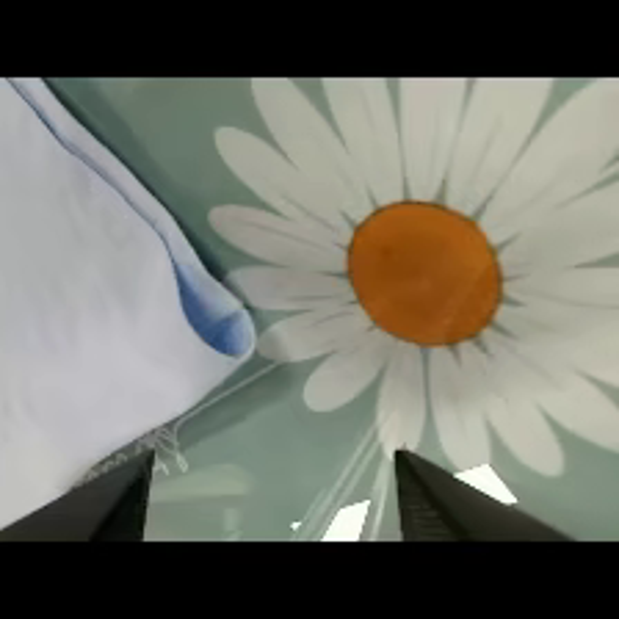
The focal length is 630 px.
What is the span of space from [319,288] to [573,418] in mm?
77

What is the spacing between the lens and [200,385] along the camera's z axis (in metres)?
0.224

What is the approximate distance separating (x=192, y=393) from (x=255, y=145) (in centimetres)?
9.6

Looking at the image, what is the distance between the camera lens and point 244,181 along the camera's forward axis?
17.7cm

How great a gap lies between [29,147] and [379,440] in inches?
5.88

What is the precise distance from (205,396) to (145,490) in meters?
0.056

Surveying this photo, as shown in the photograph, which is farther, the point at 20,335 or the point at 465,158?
the point at 20,335

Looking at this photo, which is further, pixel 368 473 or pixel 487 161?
pixel 368 473

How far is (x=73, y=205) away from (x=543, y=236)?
147mm

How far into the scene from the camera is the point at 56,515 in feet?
0.470

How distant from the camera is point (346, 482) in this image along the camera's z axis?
221mm

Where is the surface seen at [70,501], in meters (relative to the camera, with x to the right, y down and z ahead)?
(-0.047, 0.038, 0.152)

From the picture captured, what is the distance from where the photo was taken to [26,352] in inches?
10.55

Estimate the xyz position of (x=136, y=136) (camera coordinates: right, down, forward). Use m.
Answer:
(-0.039, -0.061, 0.186)

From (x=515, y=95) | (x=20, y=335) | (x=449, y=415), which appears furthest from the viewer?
(x=20, y=335)

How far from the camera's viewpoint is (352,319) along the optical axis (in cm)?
18.3

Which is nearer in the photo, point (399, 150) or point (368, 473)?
point (399, 150)

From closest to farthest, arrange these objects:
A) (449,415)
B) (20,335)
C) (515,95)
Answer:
(515,95) < (449,415) < (20,335)

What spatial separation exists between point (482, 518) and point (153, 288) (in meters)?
0.127

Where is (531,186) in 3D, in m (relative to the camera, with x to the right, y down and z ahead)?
(0.059, -0.035, 0.143)

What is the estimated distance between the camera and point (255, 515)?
0.256m

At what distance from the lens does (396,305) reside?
175mm

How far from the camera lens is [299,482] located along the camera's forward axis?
23.3cm
